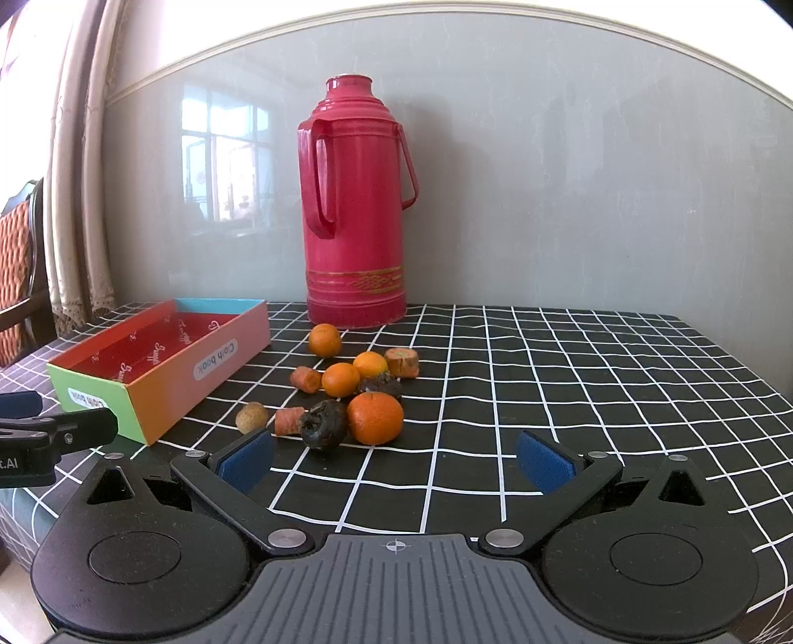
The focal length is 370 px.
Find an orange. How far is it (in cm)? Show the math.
Position in the image: (375, 416)
Edge pixels: (348, 418), (403, 418)
Size in pixels = 403 − 348 = 55 px
True size ≈ 3.9 cm
Depth = focal length × true size / size in pixels = 370 × 3.9 / 55 = 26.2 cm
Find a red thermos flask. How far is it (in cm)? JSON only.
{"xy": [351, 139], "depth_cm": 41.4}
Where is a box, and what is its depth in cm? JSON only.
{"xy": [144, 358], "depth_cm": 40.5}
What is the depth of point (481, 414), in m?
0.298
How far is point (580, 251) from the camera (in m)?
0.545
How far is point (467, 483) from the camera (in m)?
0.222
